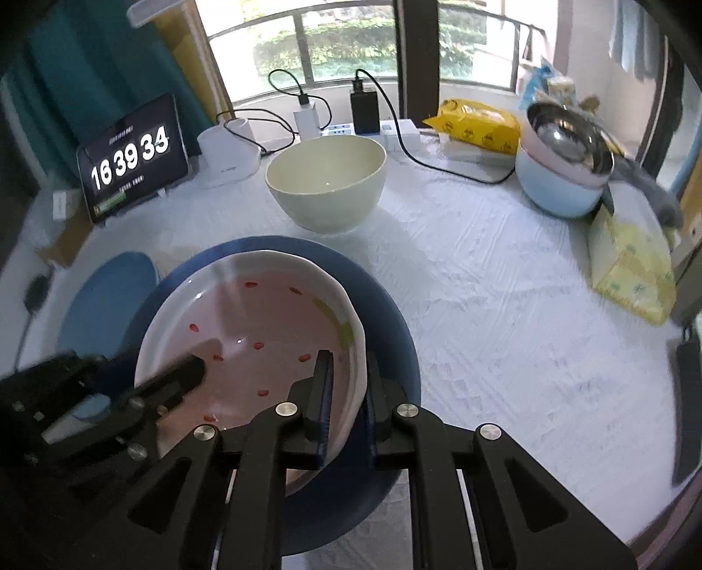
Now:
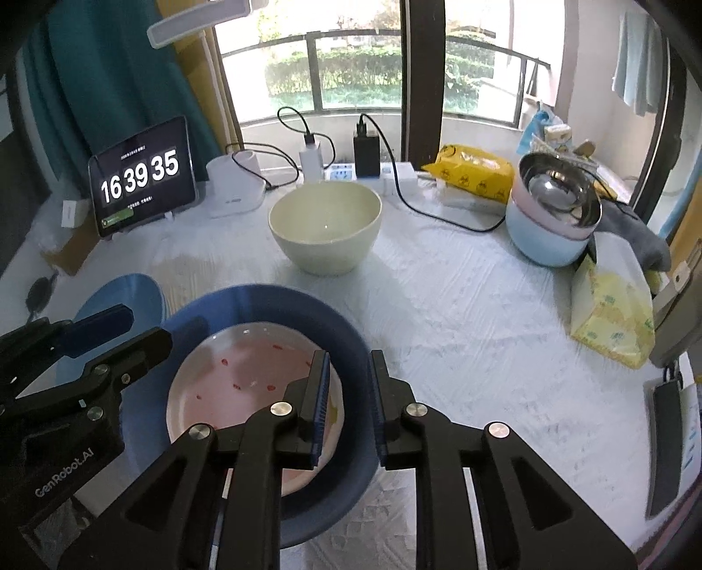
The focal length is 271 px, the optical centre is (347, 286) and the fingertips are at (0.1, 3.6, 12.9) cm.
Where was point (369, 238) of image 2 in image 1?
[374, 190]
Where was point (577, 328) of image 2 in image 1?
[599, 279]
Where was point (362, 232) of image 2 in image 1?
[366, 181]
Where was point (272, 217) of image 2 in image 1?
[269, 173]
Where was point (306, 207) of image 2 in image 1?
[304, 161]
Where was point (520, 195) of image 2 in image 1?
[529, 143]
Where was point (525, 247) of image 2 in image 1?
[539, 197]
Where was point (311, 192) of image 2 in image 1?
[309, 146]
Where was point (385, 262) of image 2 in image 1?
[394, 215]
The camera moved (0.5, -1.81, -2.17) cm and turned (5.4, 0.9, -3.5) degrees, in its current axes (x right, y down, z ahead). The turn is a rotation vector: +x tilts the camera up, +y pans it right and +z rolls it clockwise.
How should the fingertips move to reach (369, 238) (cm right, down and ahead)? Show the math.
Same point in image 1: (374, 190)
Lens distortion: too large to triangulate
Depth by eye ≈ 25.5 cm
Right of the camera = (x - centre x) * depth / focal length = (369 - 347) * 25.5 / 271 = 2.1 cm
Down from the camera = (y - centre y) * depth / focal length = (238 - 286) * 25.5 / 271 = -4.5 cm
From the fingertips = (right, down, depth) - fingertips = (2.1, -4.5, 25.5) - (0.1, 3.6, 12.9) = (2.0, -8.1, 12.6) cm
Between the fingers? no
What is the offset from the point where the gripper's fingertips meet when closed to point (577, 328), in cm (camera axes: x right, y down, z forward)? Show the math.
Same point in image 1: (599, 279)
Lens distortion: too large to triangulate
Depth by eye ≈ 20.0 cm
Right of the camera ≈ 23.6 cm
Down from the camera ≈ 4.2 cm
From the fingertips = (right, down, depth) - fingertips = (23.6, 4.2, 20.0) - (0.1, 3.6, 12.9) = (23.5, 0.6, 7.1) cm
Between the fingers? no
